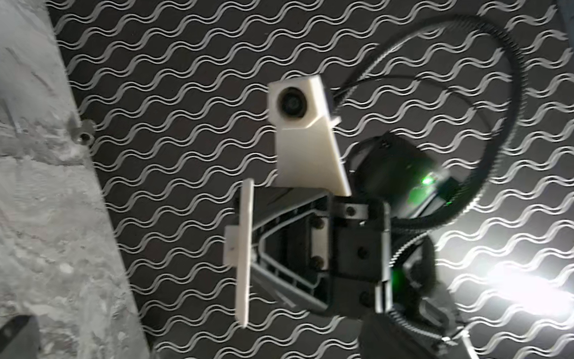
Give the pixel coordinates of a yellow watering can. I can't tell, because I don't see any yellow watering can.
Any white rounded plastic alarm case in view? no
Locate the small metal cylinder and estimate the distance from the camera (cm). column 85, row 130, 51.2cm
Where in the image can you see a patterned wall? column 197, row 10
